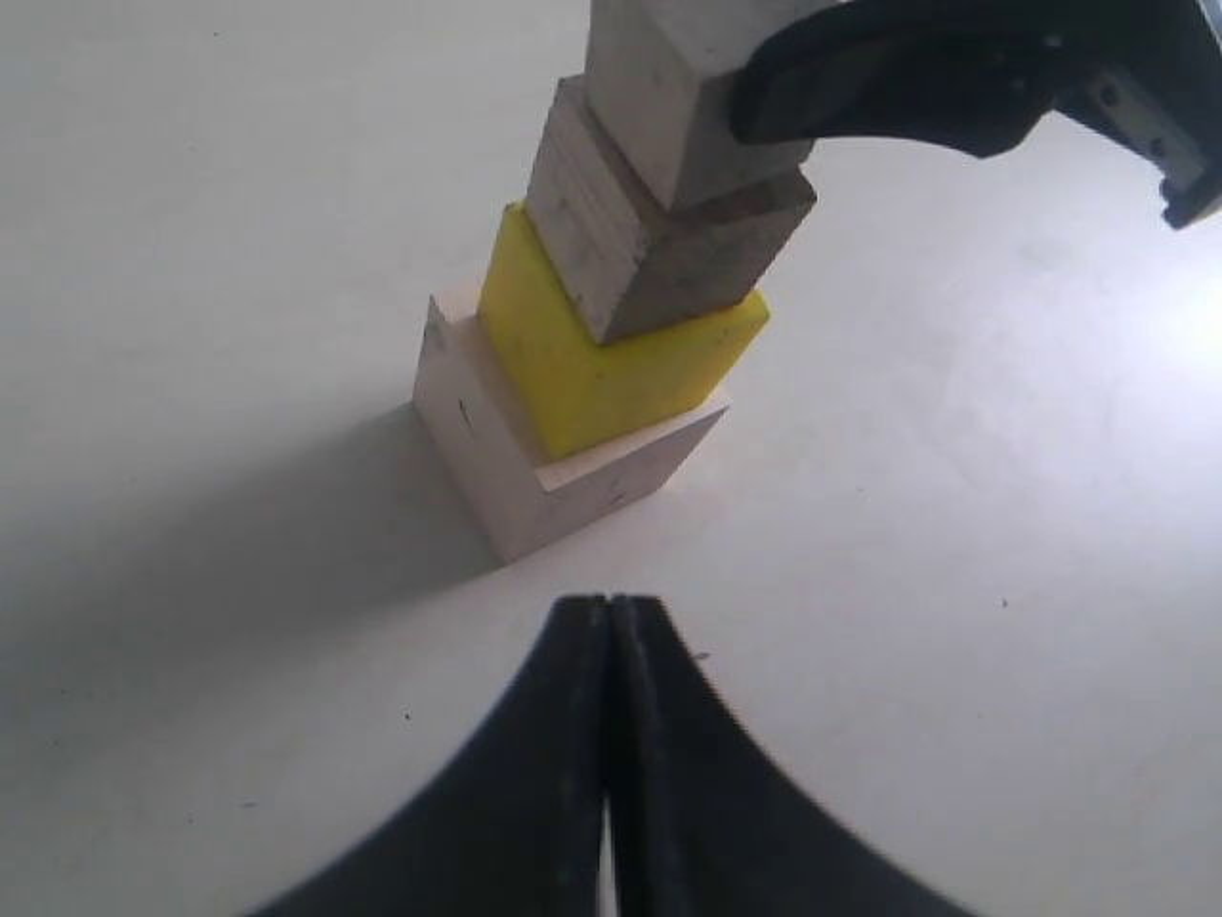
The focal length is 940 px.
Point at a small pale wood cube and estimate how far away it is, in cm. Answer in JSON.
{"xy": [642, 268], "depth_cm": 22.3}
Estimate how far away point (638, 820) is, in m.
0.076
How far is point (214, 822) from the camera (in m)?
0.302
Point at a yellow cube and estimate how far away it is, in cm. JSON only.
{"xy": [587, 392], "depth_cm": 26.2}
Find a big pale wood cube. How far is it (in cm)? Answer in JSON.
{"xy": [663, 58], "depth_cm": 19.2}
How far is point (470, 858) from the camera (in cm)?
6.4
